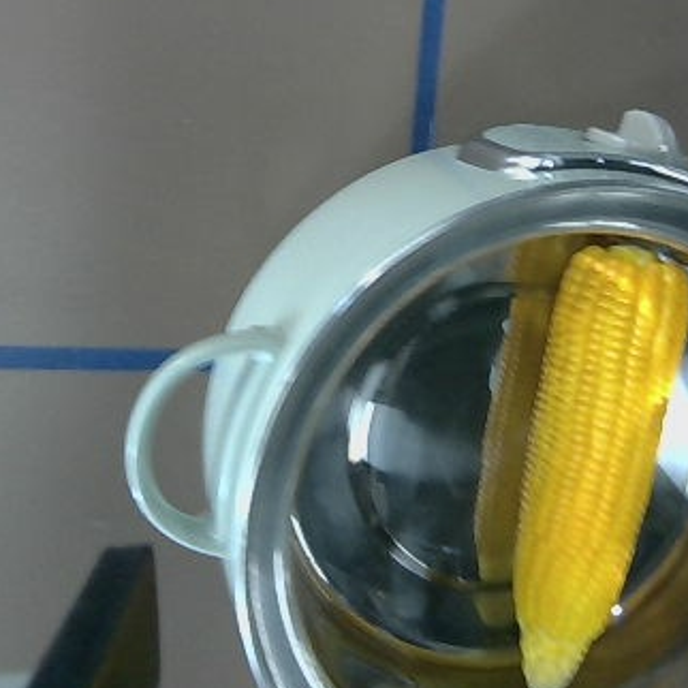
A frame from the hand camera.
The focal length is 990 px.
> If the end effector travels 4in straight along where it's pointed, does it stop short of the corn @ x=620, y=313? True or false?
True
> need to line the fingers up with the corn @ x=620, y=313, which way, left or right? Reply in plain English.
In the photo, the corn @ x=620, y=313 is found to the right of the gripper.
